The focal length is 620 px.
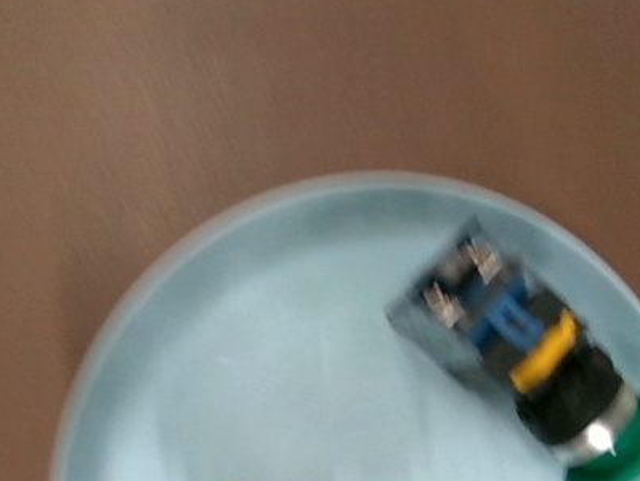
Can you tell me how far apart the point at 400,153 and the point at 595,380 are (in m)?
0.09

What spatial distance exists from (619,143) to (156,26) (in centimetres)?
15.9

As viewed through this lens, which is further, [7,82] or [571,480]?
[7,82]

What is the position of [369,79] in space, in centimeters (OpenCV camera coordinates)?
(1.7, -5.3, 21.1)

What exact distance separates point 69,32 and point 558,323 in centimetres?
17.6

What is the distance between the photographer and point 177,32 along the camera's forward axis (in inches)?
8.30

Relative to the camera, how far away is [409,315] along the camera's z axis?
6.80 inches

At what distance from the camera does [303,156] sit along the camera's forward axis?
0.20m

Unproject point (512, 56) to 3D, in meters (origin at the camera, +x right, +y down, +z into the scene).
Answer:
(0.065, -0.061, 0.215)

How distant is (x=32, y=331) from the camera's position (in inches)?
7.45

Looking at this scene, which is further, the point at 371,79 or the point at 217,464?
the point at 371,79

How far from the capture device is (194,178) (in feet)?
0.66

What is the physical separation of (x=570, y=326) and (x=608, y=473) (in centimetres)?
4.3

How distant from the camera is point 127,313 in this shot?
0.566 feet

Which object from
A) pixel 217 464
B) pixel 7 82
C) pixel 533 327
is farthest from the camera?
pixel 7 82

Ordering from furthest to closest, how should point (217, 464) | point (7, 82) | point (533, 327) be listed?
point (7, 82)
point (217, 464)
point (533, 327)

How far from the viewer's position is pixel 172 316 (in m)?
0.18

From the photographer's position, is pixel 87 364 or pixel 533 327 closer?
pixel 533 327

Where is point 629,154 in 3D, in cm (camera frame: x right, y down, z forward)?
(10.3, -2.8, 20.9)

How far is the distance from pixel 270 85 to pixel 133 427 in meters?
0.12

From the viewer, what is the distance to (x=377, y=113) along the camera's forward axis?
0.21 metres

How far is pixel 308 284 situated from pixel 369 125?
5.7cm

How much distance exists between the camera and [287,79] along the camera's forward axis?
0.21 m
